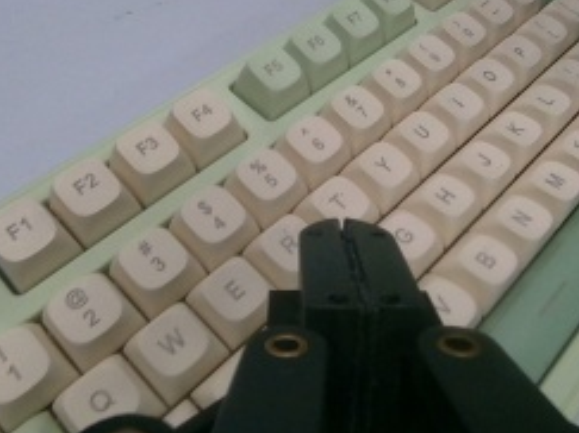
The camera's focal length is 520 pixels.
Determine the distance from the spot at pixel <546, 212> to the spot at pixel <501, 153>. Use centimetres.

2cm

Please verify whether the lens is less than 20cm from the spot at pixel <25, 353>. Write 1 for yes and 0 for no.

1

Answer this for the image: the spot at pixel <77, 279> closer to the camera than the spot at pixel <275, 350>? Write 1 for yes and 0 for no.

0

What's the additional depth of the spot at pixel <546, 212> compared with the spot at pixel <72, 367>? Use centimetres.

3cm

